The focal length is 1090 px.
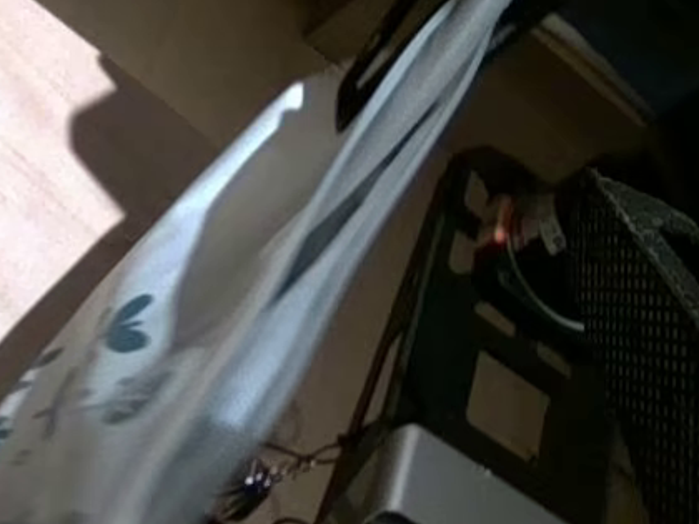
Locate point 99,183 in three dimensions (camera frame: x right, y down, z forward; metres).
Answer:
(-0.091, -0.029, 0.389)

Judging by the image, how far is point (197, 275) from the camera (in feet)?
0.792

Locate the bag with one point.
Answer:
(167, 351)

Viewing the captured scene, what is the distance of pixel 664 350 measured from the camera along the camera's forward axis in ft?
0.357

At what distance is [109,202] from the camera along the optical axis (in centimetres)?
38.8

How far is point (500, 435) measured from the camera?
0.628 meters

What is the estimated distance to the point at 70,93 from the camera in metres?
0.397

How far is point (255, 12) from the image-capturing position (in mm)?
1649

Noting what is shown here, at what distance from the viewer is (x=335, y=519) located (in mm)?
580

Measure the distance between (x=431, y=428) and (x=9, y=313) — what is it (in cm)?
30.3

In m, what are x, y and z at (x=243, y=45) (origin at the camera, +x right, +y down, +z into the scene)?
(-0.158, -0.321, 1.605)

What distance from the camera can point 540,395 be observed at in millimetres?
666
